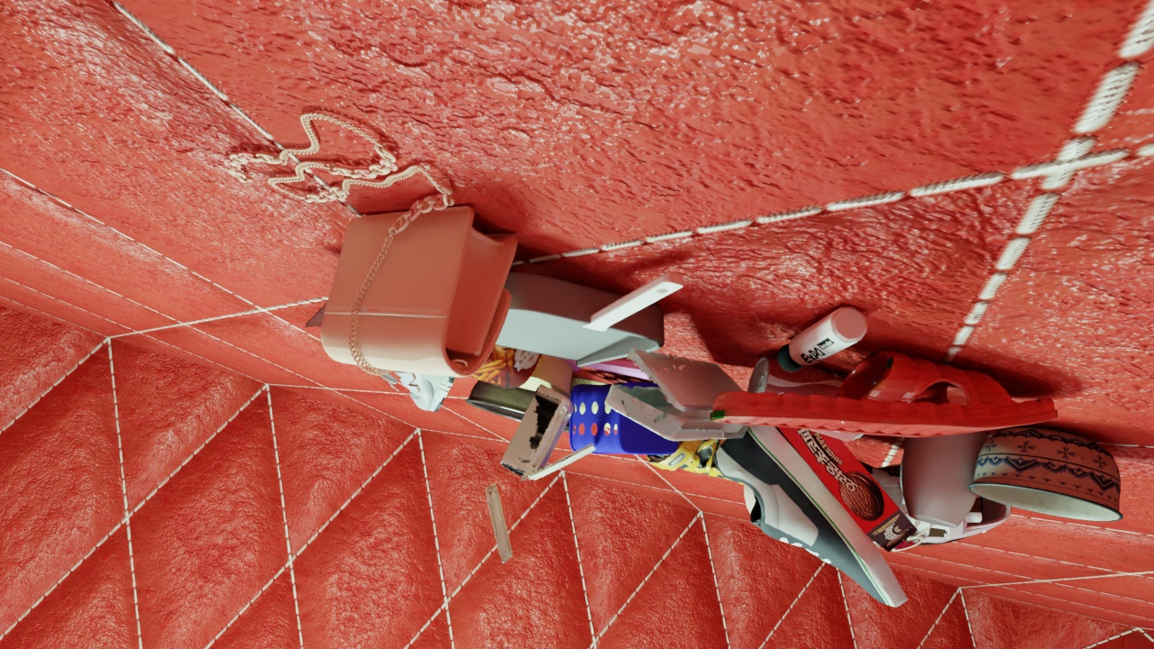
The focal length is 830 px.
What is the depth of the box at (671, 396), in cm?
70.1
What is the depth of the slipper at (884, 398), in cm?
62.5
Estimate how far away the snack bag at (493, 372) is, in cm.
82.0
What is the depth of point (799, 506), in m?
0.766
